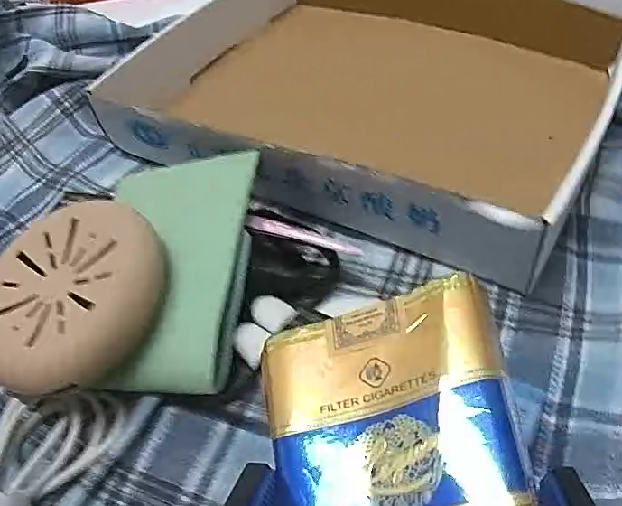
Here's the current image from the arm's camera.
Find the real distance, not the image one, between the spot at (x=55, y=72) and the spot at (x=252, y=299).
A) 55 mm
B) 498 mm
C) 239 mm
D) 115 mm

C

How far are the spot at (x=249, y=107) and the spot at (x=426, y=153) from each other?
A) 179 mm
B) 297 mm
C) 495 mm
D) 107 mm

D

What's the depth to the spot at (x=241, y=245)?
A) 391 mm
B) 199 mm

B

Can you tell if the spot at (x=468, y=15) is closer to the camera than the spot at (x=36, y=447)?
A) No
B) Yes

A

